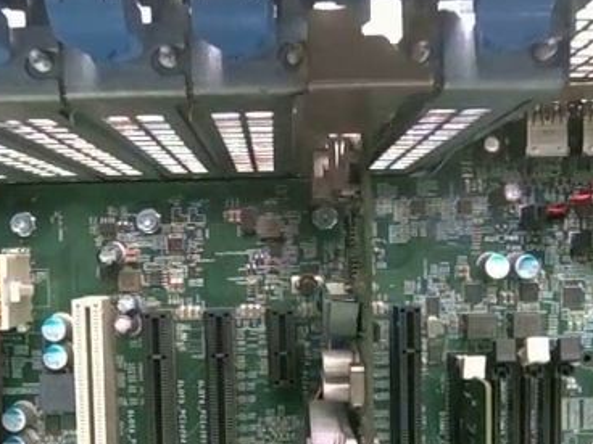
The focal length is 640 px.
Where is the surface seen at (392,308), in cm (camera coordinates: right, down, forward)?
(3.1, 2.9, 20.8)

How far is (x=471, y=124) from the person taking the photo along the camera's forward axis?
5.26 inches

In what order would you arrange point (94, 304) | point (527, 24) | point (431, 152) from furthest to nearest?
point (94, 304)
point (431, 152)
point (527, 24)

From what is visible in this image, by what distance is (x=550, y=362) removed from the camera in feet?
0.668

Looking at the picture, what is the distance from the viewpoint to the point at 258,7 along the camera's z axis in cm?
9.3

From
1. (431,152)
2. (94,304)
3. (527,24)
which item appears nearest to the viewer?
(527,24)

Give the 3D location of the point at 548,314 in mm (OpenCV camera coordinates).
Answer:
(85, 31, 213)

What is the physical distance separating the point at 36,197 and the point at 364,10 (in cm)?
14.5

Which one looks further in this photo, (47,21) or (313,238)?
(313,238)

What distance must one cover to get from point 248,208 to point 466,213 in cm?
7.3

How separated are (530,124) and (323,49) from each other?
0.381 feet

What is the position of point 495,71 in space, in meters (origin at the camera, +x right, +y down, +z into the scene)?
(0.032, -0.024, 0.106)

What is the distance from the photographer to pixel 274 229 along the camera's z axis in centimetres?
21.1

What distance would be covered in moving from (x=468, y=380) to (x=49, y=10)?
15.7cm

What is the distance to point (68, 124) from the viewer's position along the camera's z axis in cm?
12.1

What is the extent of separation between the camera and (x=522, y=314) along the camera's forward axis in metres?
0.208

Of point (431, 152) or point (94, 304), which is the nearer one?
point (431, 152)

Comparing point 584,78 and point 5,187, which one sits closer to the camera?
point 584,78

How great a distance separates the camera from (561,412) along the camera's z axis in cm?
20.7

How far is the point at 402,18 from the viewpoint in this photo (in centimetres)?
10.6

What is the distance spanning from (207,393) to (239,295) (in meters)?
0.035

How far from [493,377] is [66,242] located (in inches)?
5.74

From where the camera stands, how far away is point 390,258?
21.3 centimetres
